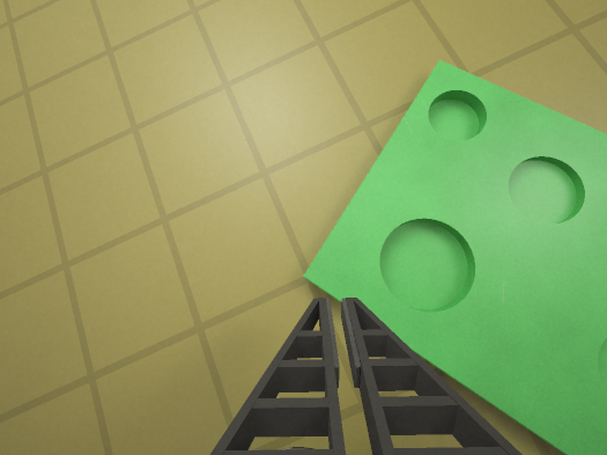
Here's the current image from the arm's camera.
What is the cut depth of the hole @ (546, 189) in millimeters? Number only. 5
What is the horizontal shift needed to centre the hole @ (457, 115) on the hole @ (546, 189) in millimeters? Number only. 50
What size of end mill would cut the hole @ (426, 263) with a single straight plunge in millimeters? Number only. 40
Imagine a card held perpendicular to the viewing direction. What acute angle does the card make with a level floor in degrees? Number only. 10
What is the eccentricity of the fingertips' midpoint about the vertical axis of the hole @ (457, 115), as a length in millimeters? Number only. 102
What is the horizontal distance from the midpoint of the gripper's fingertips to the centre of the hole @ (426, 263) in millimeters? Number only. 42
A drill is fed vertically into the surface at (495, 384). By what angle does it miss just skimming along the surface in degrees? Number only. 90
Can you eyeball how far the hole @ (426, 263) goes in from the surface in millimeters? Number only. 8
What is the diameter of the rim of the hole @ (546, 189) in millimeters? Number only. 31
